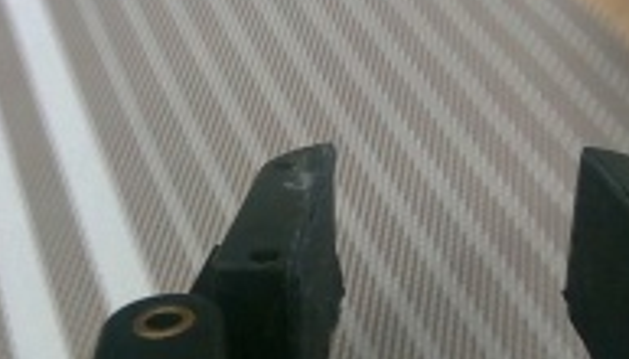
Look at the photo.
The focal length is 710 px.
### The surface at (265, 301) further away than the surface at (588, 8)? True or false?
false

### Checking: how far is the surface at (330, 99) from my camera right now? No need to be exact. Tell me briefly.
0.21 meters.

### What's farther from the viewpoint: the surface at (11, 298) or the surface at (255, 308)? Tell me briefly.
The surface at (11, 298) is further away.

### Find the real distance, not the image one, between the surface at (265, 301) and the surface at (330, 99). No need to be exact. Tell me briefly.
~0.13 meters

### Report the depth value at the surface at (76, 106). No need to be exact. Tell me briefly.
0.21 meters or so.

